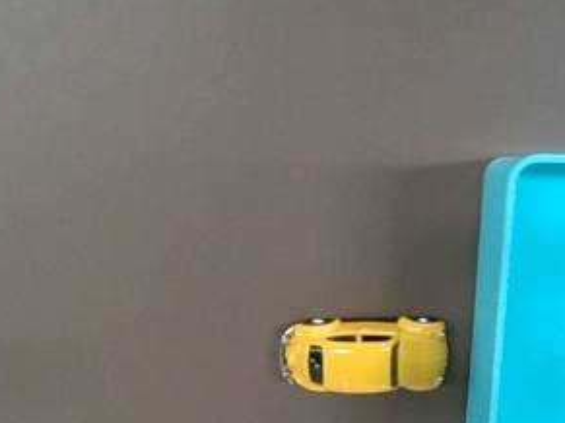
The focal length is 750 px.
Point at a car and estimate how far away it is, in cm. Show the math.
Location: (365, 357)
Edges: (280, 358), (449, 354)
Apparent size = sqrt((449 - 280)^2 + (358 - 354)^2) = 169 px
Actual size ≈ 11.0 cm
Depth = focal length * actual size / apparent size = 750 * 11.0 / 169 = 48.8 cm
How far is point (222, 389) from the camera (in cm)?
51.2
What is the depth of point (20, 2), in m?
0.444
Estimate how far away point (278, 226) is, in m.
0.482
